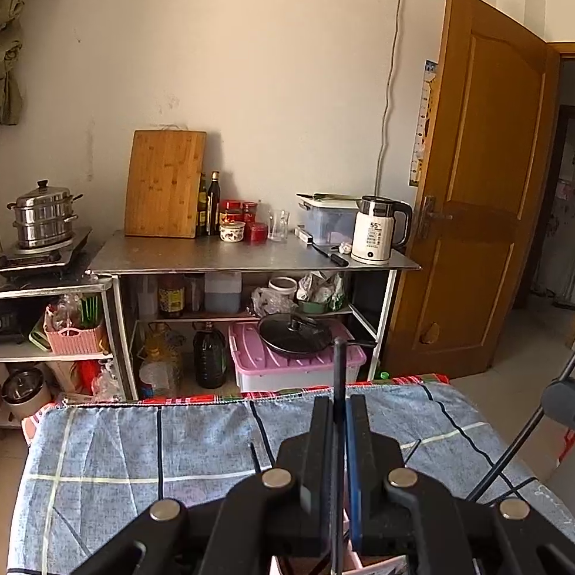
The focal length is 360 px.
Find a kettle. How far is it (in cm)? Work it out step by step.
Position in the image: (372, 241)
Edges: (376, 263), (387, 199)
Span in the image = sqrt((387 - 376)**2 + (263 - 199)**2) = 65 px
Physical span ~ 23.7 cm
Distance from the camera = focal length * physical span / span in the image = 360 * 23.7 / 65 = 131.3 cm
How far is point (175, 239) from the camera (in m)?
1.310
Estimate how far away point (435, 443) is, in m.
0.554
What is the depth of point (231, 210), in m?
1.393
